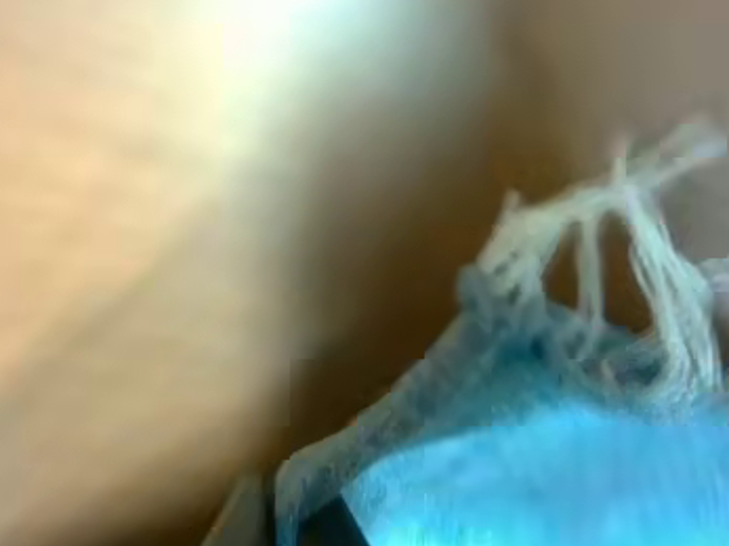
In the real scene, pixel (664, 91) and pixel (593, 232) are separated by 1 in, point to point.
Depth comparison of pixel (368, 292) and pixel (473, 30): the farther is pixel (368, 292).
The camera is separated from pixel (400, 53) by 5 in.
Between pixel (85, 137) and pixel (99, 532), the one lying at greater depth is pixel (99, 532).
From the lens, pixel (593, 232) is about 5 in away.
